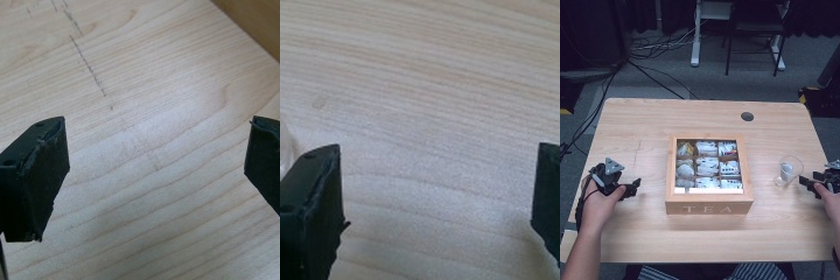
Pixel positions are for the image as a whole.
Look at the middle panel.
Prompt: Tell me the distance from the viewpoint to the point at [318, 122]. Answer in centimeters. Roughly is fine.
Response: 14 centimeters.

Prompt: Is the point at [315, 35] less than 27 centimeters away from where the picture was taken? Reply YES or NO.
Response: YES.

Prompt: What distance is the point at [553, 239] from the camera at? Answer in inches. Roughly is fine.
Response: 4 inches.

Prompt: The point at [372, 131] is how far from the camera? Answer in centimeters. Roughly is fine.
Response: 14 centimeters.

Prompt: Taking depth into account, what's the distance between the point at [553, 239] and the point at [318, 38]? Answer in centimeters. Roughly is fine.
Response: 13 centimeters.

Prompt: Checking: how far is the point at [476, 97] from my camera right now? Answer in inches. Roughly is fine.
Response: 6 inches.

